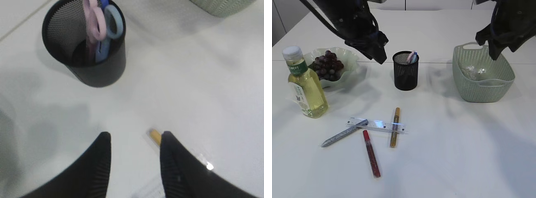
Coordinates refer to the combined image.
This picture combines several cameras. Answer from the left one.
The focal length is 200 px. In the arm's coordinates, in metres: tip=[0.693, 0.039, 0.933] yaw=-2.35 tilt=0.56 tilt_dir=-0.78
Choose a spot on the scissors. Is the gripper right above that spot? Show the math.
Scissors: pixel (99, 29)
Spot straight below the gripper: (133, 138)
Gap right in the image: about -0.036 m
Gap up in the image: about 0.108 m
Image right, in the arm's axes = (cos(yaw), sin(yaw)) = (cos(-2.35), sin(-2.35)) = (-0.703, -0.711)
Image up, in the arm's axes = (-sin(yaw), cos(yaw)) = (0.711, -0.703)
Move = gap right * image right + gap up * image up = -0.036 * (-0.703, -0.711) + 0.108 * (0.711, -0.703) = (0.102, -0.050) m
New position = tip + move = (0.693, 0.039) + (0.102, -0.050) = (0.795, -0.011) m
Length of the move = sqrt(0.102^2 + (-0.050)^2) = 0.114 m
Lined up (within 0.02 m)? 0.114 >= 0.02, so no
